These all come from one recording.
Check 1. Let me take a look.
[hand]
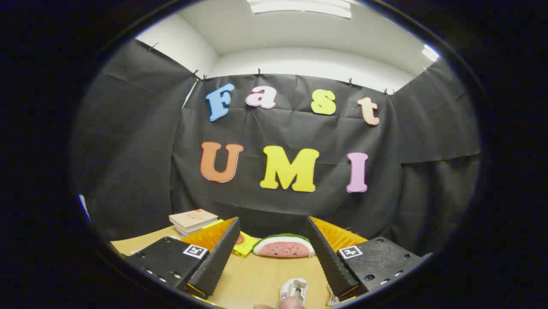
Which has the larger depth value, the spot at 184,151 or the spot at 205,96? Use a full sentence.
Of the two, the spot at 184,151 and the spot at 205,96, the farther is the spot at 205,96.
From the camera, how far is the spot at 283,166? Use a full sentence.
From the viewpoint of this photo, the spot at 283,166 is 34.6 inches away.
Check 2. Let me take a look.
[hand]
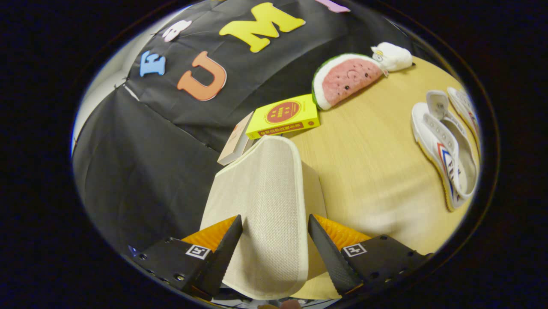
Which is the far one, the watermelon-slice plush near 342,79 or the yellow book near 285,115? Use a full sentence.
Between the yellow book near 285,115 and the watermelon-slice plush near 342,79, the one that lies farther from the camera is the yellow book.
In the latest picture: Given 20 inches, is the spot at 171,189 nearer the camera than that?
nope
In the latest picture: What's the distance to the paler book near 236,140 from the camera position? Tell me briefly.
The depth of the paler book near 236,140 is 22.4 inches.
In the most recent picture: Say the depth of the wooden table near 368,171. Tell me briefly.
The depth of the wooden table near 368,171 is 9.3 inches.
